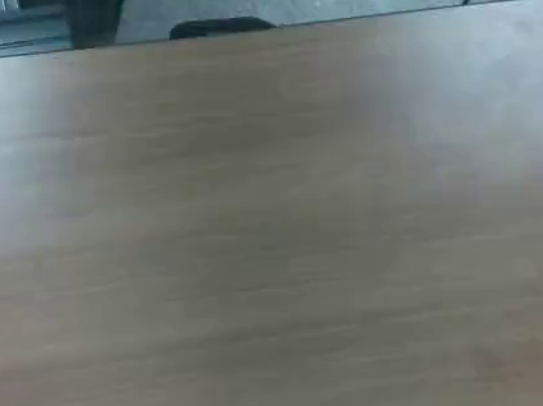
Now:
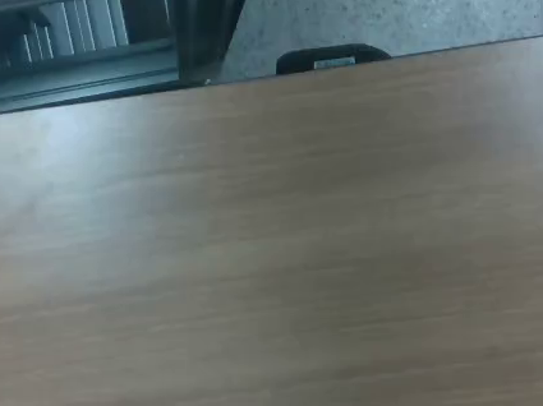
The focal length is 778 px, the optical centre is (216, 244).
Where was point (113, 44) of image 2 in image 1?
[1, 8]
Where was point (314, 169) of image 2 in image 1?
[202, 136]
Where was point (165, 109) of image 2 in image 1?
[49, 70]
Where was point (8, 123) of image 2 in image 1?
out of view
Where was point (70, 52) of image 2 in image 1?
out of view
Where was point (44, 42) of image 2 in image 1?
out of view
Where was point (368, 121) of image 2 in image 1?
[254, 90]
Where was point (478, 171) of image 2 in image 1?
[358, 141]
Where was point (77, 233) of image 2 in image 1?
out of view
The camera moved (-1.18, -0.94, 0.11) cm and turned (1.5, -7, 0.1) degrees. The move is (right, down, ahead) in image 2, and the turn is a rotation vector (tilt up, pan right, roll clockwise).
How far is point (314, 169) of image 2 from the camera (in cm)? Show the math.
Same point in image 1: (202, 136)
Lens distortion: small
With the camera's turn undone = (202, 136) rotated by (-1.5, 7, -0.1) degrees = (297, 156)
Parallax in x = 297 - 314 = -17 px
Pixels from centre = 297 - 216 = 81 px
Depth = (focal length * move right - pixels from centre * move ahead) / parallax = (778 * (-1.18) - 81 * 0.11) / (-17) = (-918.04 - 8.91) / (-17) = -926.95 / (-17) = 54.5 cm
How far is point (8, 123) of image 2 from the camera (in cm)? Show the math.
Same point in image 1: out of view, so can't triangulate
Estimated depth ~ 53.6 cm
